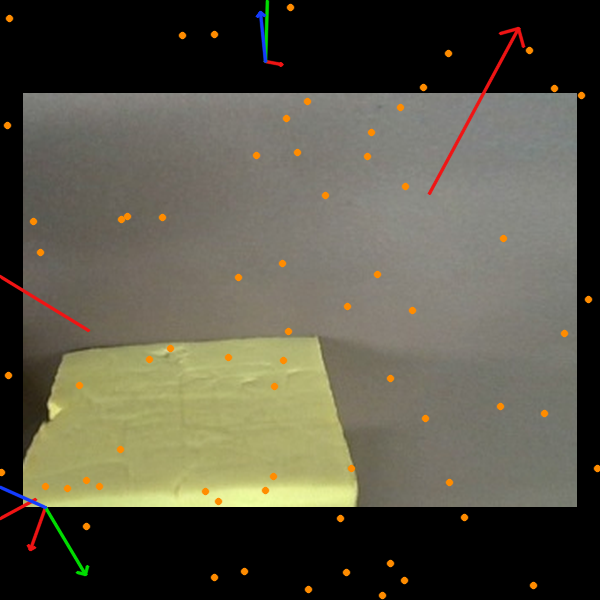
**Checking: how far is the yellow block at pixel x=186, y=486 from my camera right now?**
The camera is 11.0 centimeters from the yellow block at pixel x=186, y=486.

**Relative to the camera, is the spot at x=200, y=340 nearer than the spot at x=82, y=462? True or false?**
false

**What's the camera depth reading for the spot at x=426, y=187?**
Roughly 15.1 centimeters.

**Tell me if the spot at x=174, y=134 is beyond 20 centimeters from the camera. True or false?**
false

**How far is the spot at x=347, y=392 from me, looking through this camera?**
Around 17.3 centimeters.

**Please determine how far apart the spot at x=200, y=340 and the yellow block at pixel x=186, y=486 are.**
Somewhere around 5.8 centimeters.

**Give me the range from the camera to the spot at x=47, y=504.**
Roughly 10.6 centimeters from the viewpoint.

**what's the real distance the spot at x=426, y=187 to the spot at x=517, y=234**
roughly 2.5 centimeters

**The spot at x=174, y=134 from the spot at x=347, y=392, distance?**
8.0 centimeters

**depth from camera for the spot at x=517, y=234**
15.8 centimeters or so.

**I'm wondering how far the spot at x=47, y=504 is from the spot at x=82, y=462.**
Roughly 1.1 centimeters in a straight line.

